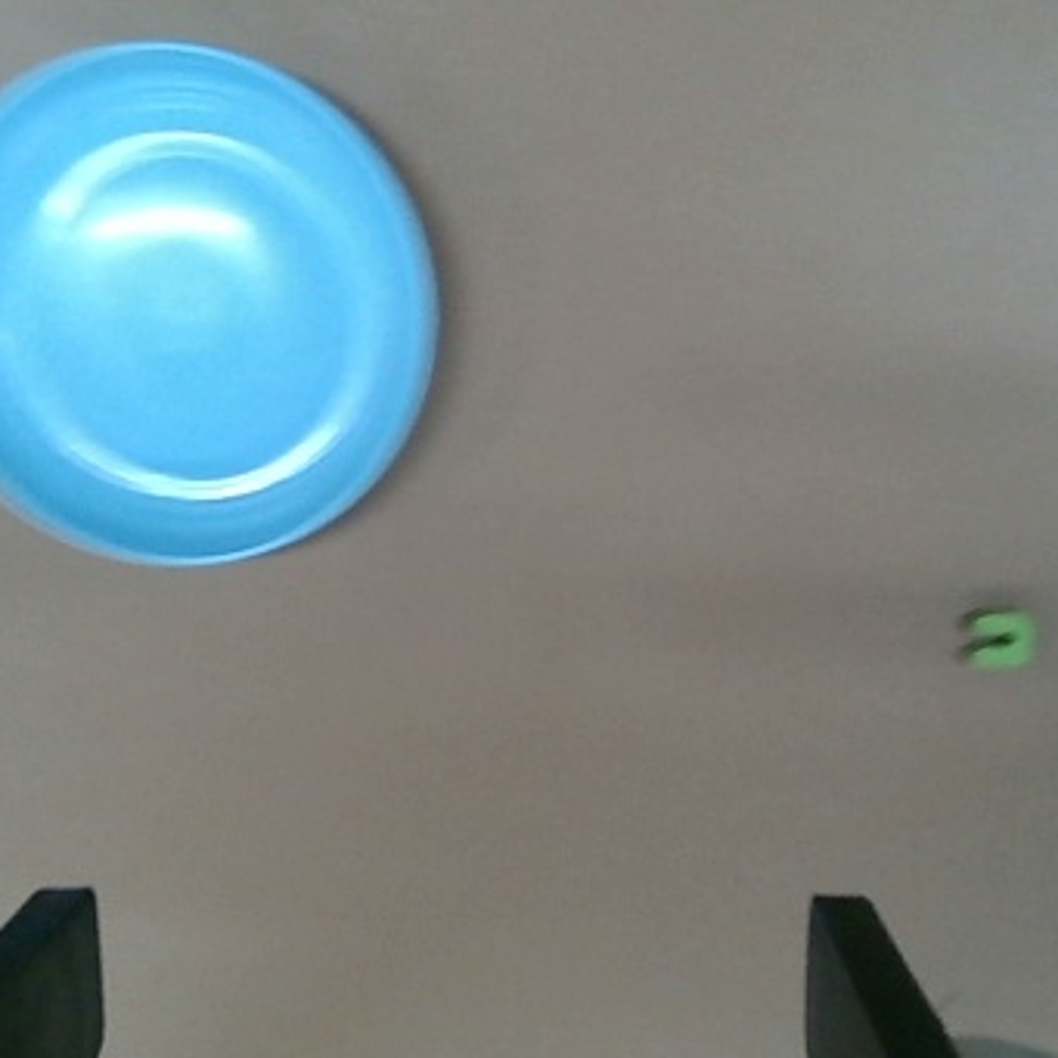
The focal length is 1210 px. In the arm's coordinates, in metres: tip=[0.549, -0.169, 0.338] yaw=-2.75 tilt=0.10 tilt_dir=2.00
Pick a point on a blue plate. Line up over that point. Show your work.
Blue plate: pixel (169, 283)
Where the gripper would land: (500, 506)
Gap right in the picture ≈ -0.129 m
Gap up in the picture ≈ 0.093 m
Picture right, in the arm's axes = (cos(yaw), sin(yaw)) = (cos(-2.75), sin(-2.75)) = (-0.924, -0.382)
Picture up, in the arm's axes = (-sin(yaw), cos(yaw)) = (0.382, -0.924)
Move = gap right * picture right + gap up * picture up = -0.129 * (-0.924, -0.382) + 0.093 * (0.382, -0.924) = (0.155, -0.037) m
New position = tip + move = (0.549, -0.169) + (0.155, -0.037) = (0.704, -0.206) m
Length of the move = sqrt(0.155^2 + (-0.037)^2) = 0.159 m
Lined up already (within 0.02 m)? 0.159 >= 0.02, so no
